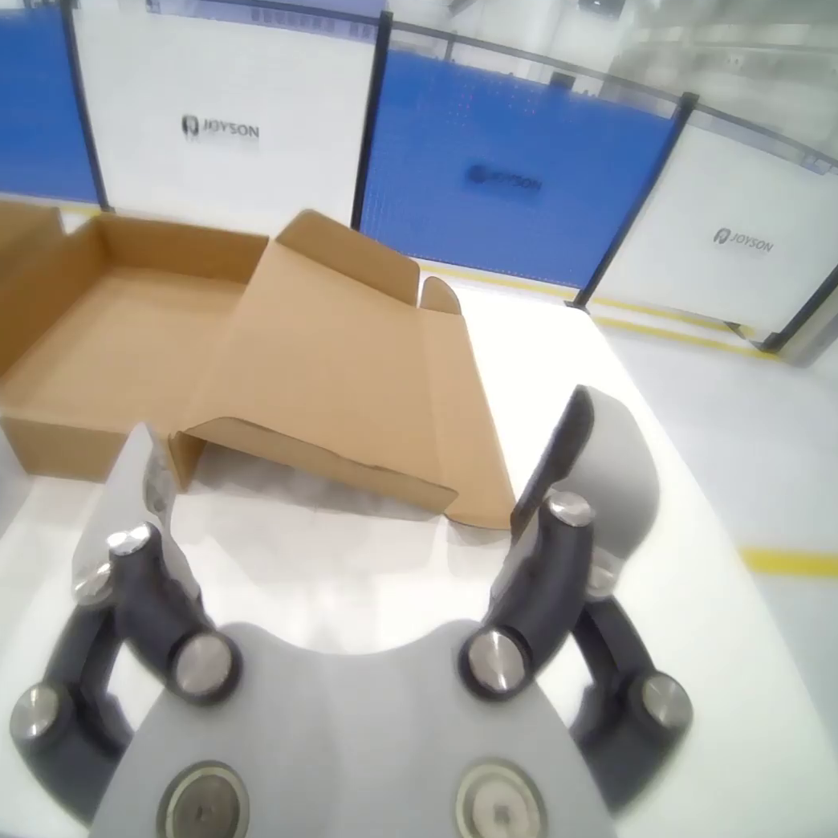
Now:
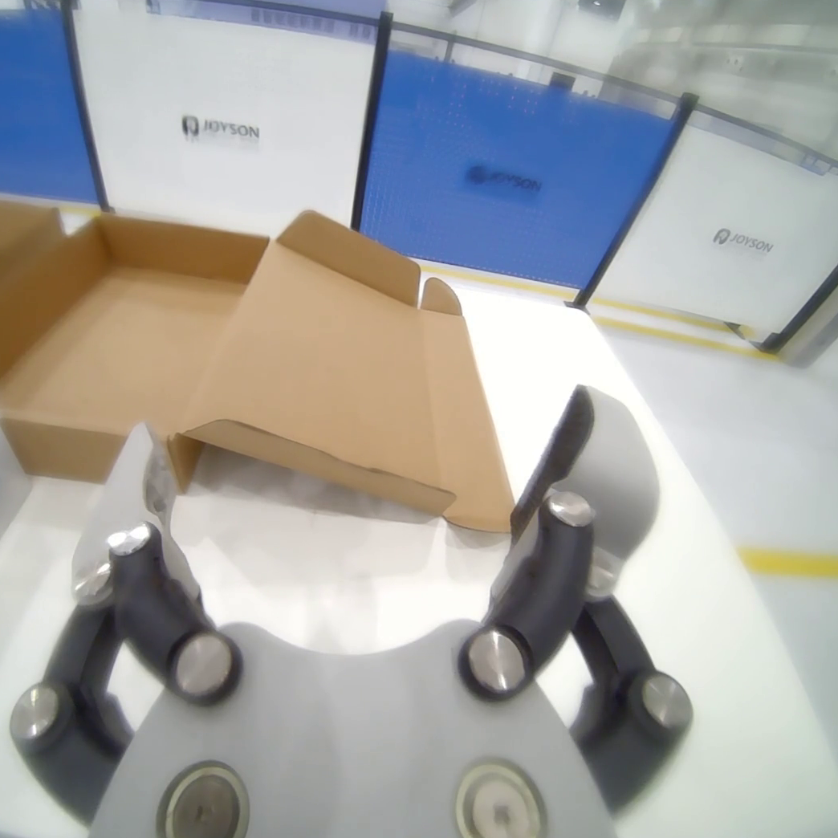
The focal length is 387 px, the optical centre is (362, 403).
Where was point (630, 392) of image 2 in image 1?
[631, 391]
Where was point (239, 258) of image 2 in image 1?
[238, 257]
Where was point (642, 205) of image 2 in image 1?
[642, 204]
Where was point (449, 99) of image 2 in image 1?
[449, 98]
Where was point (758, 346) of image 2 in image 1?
[759, 345]
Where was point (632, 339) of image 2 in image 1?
[632, 339]
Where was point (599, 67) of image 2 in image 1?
[599, 67]
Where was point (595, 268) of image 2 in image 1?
[596, 268]
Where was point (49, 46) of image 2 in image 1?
[49, 45]
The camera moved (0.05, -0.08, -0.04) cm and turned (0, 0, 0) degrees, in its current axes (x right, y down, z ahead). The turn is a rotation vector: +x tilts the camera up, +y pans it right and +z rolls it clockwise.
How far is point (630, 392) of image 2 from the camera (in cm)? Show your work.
In image 1: (631, 391)
Lens distortion: too large to triangulate
Depth by eye ~ 47.3 cm
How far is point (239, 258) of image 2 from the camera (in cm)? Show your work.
In image 1: (238, 257)
Lens distortion: small
With the camera's turn undone = (238, 257) rotated by (0, 0, 0) degrees = (238, 257)
Parallax in x = 238 - 239 = -1 px, too small to triangulate
Depth by eye ~ 48.5 cm
